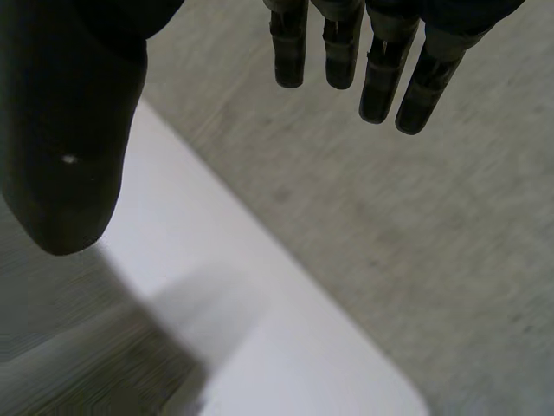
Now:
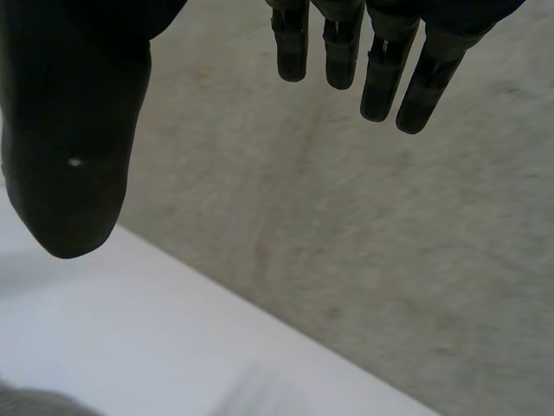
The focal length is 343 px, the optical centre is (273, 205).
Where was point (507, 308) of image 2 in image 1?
[453, 239]
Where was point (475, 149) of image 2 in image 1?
[495, 61]
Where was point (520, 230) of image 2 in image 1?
[501, 165]
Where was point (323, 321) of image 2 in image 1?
[268, 202]
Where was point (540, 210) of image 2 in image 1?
[532, 149]
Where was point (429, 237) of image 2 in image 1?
[406, 145]
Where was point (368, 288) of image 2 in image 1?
[324, 180]
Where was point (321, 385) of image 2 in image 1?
[243, 253]
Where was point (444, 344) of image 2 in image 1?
[378, 256]
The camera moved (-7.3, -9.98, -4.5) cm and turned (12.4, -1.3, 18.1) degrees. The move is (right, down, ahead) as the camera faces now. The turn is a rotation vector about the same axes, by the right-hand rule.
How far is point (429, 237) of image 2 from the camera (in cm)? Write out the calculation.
Match in image 1: (406, 145)
Lens distortion: small
With the camera's turn undone = (406, 145) rotated by (-12.4, 1.3, -18.1) degrees = (398, 180)
Shift in y = 180 - 237 = -57 px
Pixels from centre = 180 - 205 = -25 px
Depth = (focal length × move down - pixels from centre × move ahead) / shift = (343 × (-9.98) - (-25) × (-4.5)) / (-57) = (-3423.14 - 112.5) / (-57) = -3535.64 / (-57) = 62.0 cm
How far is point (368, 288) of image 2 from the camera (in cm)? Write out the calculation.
Match in image 1: (324, 180)
Lens distortion: small
With the camera's turn undone = (324, 180) rotated by (-12.4, 1.3, -18.1) degrees = (333, 237)
Shift in y = 237 - 288 = -51 px
Pixels from centre = 237 - 205 = 32 px
Depth = (focal length × move down - pixels from centre × move ahead) / shift = (343 × (-9.98) - 32 × (-4.5)) / (-51) = (-3423.14 - (-144)) / (-51) = -3279.14 / (-51) = 64.3 cm
